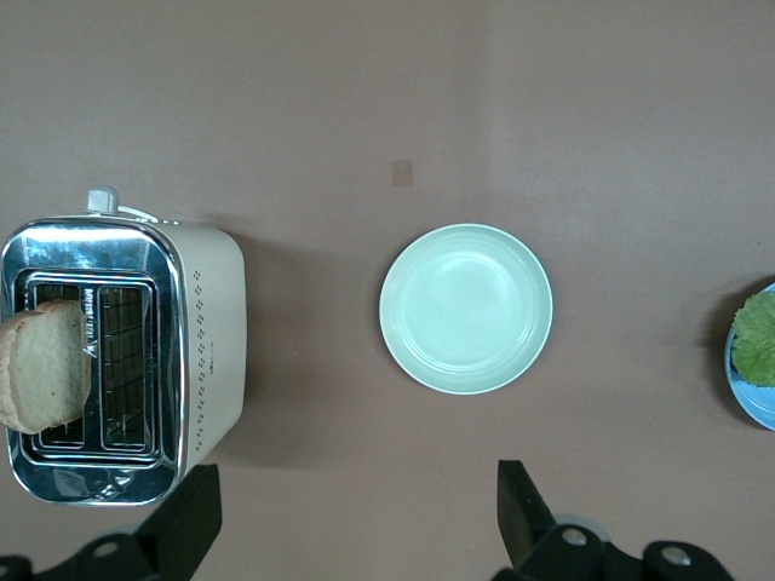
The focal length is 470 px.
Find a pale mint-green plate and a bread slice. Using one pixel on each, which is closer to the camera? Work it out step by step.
Pale mint-green plate: pixel (466, 291), depth ~ 55.2 cm
Bread slice: pixel (44, 362), depth ~ 37.1 cm
Comparison: 37.1 < 55.2
Answer: bread slice
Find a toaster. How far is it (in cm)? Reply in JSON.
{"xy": [158, 285], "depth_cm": 37.8}
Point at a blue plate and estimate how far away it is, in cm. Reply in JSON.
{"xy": [757, 400], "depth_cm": 55.9}
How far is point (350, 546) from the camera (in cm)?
59.7
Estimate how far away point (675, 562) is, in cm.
9.3
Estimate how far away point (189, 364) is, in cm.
40.0
